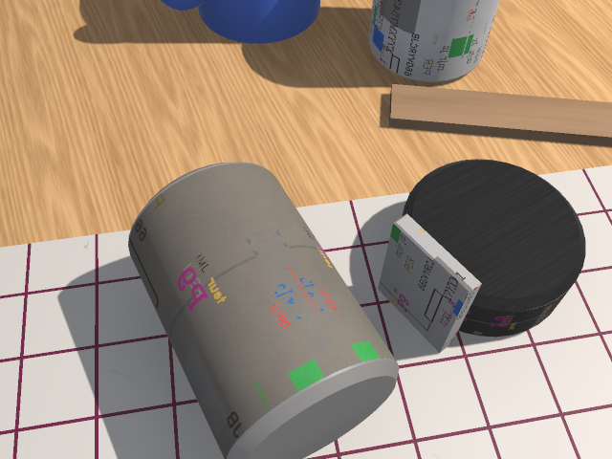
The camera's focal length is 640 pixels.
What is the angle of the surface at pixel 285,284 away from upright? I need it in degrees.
78°
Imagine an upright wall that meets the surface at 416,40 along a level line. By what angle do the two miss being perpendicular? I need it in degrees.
90°
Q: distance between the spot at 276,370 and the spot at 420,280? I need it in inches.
3.4 inches
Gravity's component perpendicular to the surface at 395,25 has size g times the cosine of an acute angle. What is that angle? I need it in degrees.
90°
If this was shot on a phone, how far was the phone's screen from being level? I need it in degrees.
34°
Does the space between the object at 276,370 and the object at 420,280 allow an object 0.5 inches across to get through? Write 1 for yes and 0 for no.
1
